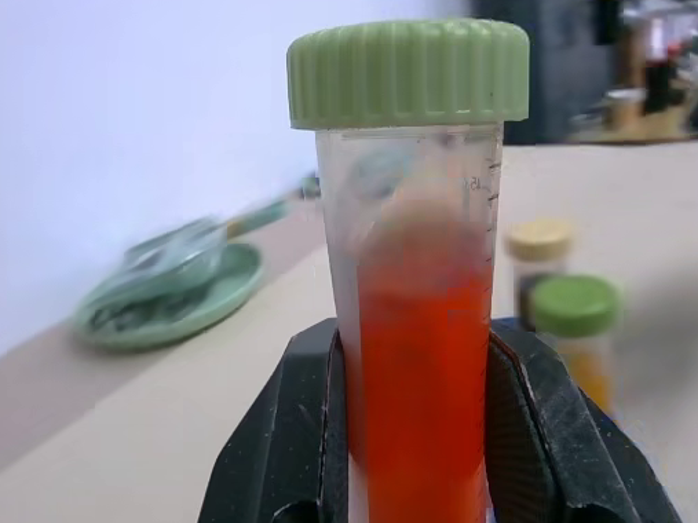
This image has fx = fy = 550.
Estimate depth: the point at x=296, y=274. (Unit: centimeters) 57.2
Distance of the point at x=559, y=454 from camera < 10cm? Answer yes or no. Yes
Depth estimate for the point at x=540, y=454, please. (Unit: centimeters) 6.1
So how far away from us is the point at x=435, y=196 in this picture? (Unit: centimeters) 7.2
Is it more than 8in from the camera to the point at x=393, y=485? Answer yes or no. No
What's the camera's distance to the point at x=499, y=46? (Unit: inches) 2.7
